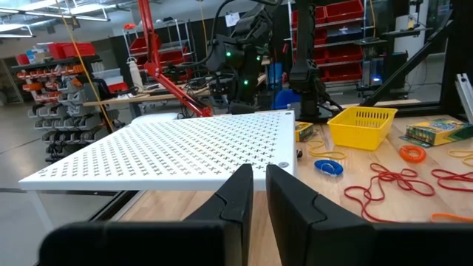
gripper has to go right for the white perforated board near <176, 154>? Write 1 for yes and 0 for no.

0

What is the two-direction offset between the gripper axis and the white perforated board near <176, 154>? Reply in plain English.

Shift 8.8 cm to the left and 6.9 cm down.

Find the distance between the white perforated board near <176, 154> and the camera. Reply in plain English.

29.8 cm or so.

